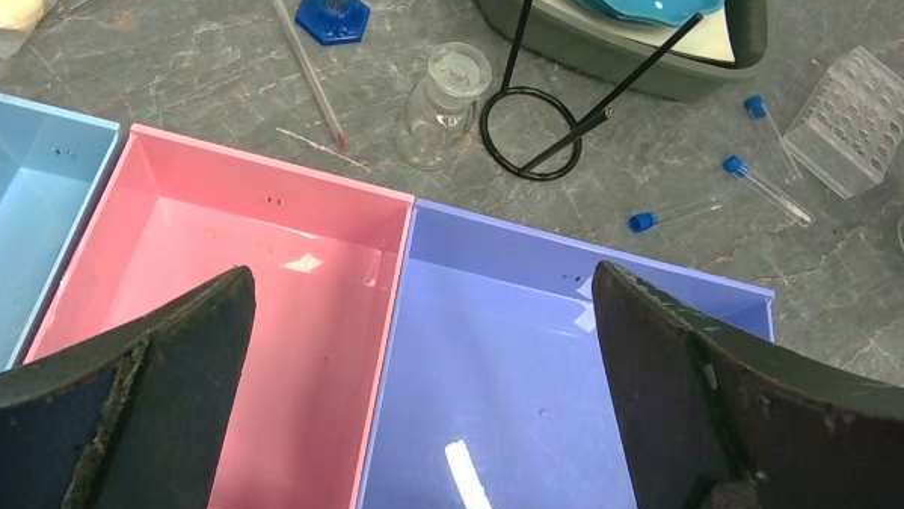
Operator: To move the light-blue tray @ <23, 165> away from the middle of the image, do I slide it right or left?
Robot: left
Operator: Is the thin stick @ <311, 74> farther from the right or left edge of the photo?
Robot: right
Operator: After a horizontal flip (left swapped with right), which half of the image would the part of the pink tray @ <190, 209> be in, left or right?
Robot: right
